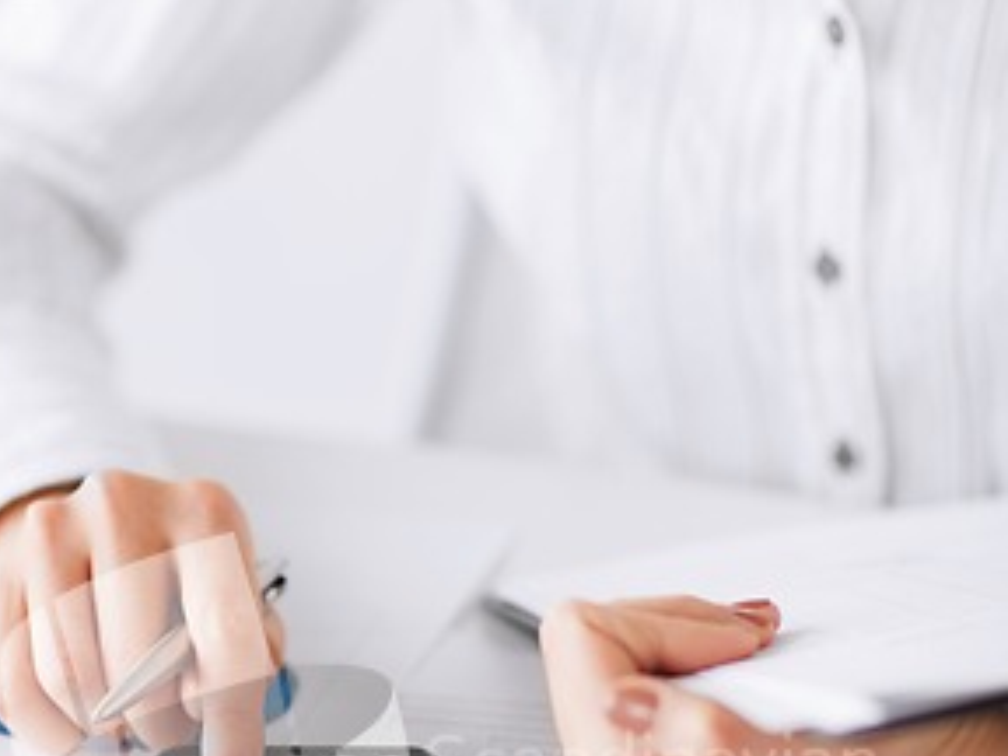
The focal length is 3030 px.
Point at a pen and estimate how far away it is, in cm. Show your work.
Pixel: (169, 656)
Edge pixels: (92, 719), (281, 568)
Apparent size = sqrt((281 - 92)**2 + (719 - 568)**2) = 242 px
True size ~ 7.5 cm
Depth = focal length * true size / apparent size = 3030 * 7.5 / 242 = 93.9 cm
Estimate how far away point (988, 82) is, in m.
1.133
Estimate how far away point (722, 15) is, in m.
1.159
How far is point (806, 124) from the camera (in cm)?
115.4
